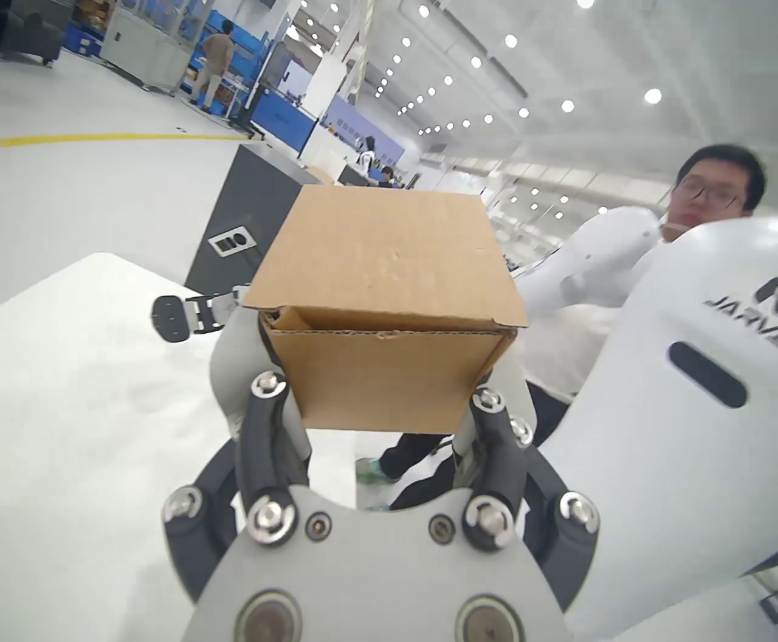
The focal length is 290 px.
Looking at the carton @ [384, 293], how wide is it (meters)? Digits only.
0.084
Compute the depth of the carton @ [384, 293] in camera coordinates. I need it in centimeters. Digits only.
9.1
